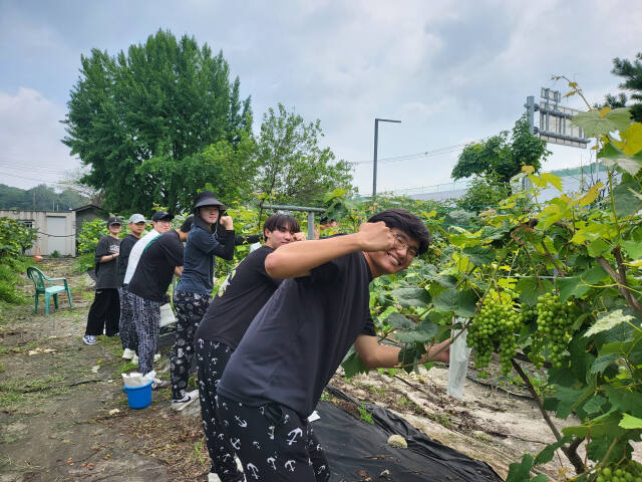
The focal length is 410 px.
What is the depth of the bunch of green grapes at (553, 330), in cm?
132.3
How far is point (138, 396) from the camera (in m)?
4.285
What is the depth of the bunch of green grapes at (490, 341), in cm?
151.9
